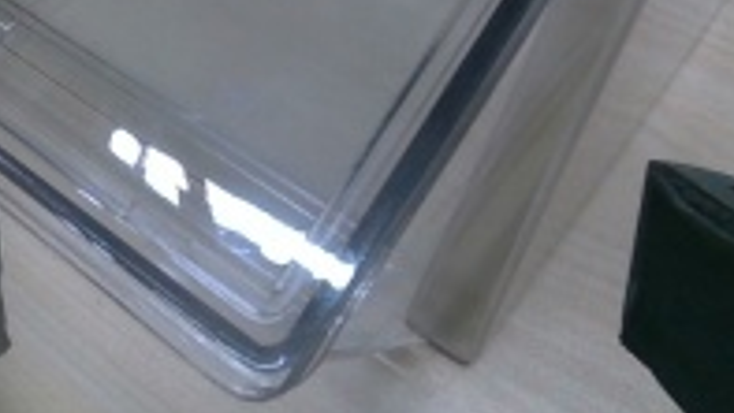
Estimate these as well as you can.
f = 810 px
What's the depth to pixel (475, 362)?
A: 11 inches
B: 6 inches
=> B
Is pixel (117, 65) less than 3.5 inches away from where the picture was taken?
A: Yes
B: No
=> B
how far away is pixel (475, 362) from pixel (83, 68)
A: 5 inches
B: 2 inches
=> A
Could you work out the distance between pixel (728, 9) and pixel (117, 65)?
A: 4 inches
B: 10 inches
C: 2 inches
D: 6 inches
=> D
